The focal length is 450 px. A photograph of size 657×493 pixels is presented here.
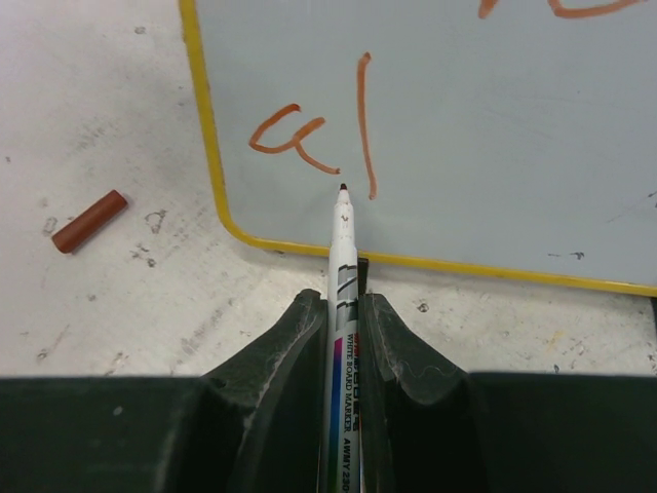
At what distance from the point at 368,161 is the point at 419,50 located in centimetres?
4.9

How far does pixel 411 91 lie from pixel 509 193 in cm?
6.1

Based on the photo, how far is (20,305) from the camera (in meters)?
0.24

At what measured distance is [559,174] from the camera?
0.564 feet

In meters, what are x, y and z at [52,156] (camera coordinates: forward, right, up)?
(0.274, -0.165, 0.054)

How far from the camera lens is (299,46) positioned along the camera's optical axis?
158 mm

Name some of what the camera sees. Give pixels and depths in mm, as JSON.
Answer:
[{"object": "white marker", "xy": [342, 257], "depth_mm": 152}]

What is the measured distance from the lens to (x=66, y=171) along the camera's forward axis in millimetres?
270

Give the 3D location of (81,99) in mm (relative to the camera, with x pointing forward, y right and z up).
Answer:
(288, -156, 93)

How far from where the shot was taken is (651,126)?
0.500 feet

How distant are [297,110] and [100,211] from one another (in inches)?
5.54

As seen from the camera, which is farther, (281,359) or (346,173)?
(346,173)

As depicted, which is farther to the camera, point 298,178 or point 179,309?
point 179,309

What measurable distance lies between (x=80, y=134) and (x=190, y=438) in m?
0.30

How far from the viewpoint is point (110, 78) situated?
0.29 meters

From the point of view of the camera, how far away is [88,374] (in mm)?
228

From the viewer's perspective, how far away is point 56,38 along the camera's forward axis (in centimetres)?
30.7
